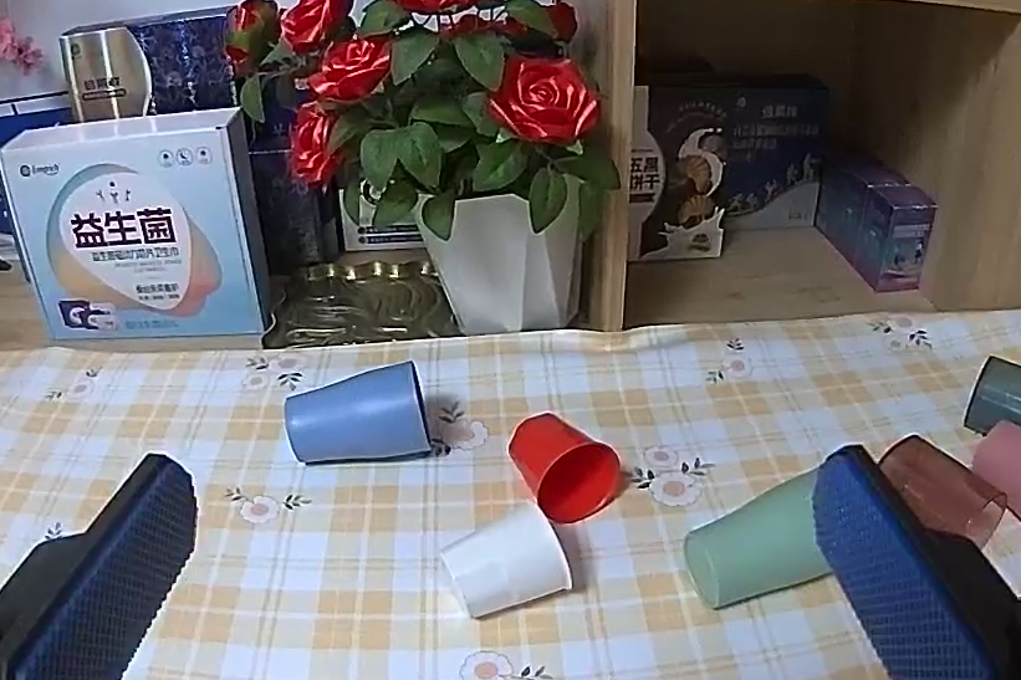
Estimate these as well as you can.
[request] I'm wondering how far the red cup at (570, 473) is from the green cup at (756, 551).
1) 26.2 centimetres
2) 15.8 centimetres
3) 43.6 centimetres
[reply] 2
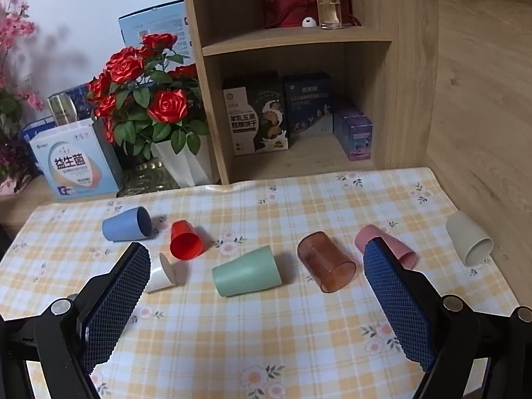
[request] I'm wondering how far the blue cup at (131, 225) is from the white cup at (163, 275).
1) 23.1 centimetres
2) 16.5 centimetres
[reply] 2
